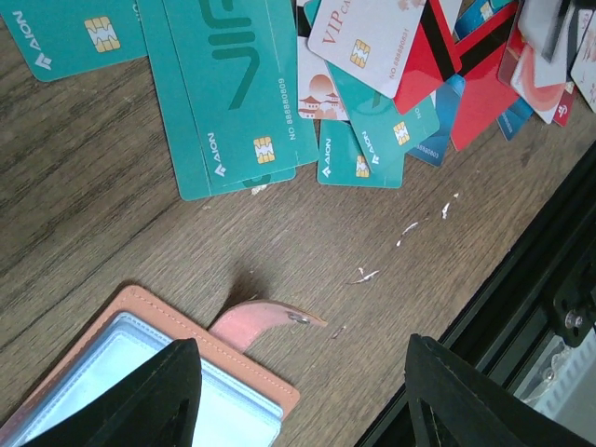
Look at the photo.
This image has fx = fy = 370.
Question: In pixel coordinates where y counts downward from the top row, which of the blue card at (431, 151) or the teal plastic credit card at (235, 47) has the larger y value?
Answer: The blue card

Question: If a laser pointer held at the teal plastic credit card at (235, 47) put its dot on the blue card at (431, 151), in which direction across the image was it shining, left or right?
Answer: Right

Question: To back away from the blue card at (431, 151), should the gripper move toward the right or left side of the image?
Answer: Left

